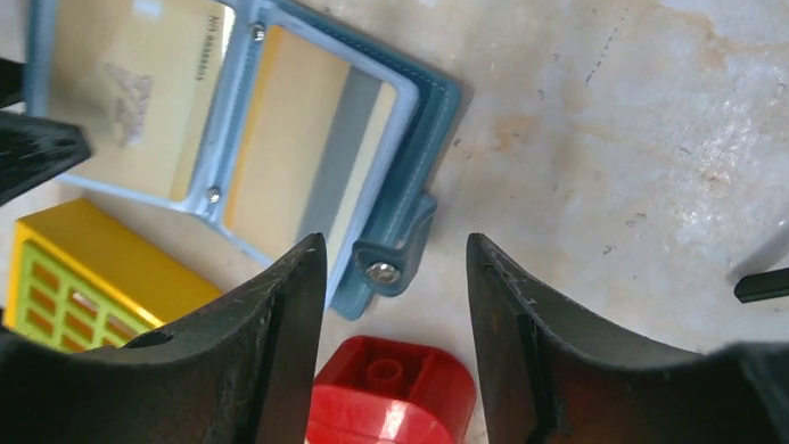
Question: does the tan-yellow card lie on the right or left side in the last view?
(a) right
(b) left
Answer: (b) left

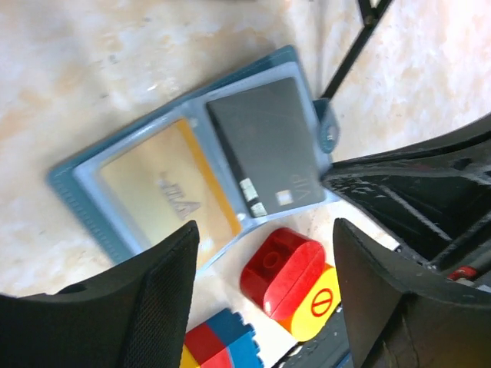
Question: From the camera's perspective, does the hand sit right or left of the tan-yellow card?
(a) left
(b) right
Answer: (b) right

